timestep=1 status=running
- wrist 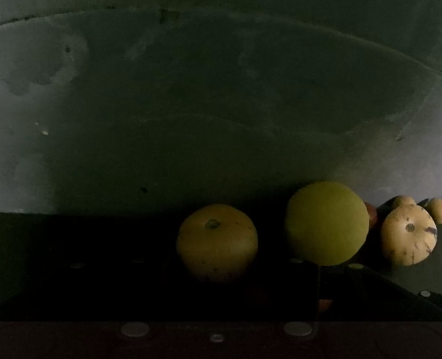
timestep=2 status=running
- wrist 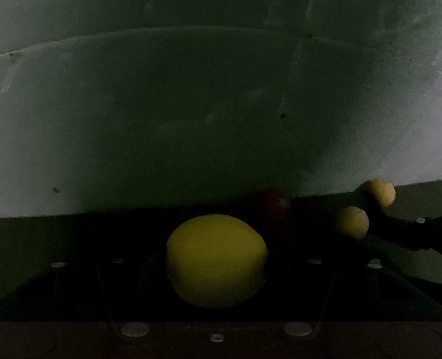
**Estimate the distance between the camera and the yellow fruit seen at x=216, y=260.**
Depth: 4.3 inches.

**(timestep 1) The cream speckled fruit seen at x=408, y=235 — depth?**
The depth is 6.6 inches.

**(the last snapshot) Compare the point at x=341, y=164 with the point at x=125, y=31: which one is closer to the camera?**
The point at x=125, y=31, I think.

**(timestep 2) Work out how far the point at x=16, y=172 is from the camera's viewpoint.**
5.4 inches.

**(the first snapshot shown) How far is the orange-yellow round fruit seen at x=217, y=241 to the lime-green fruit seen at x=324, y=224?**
About 2.5 inches, straight-line.

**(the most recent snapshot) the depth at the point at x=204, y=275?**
Roughly 4.2 inches from the viewpoint.

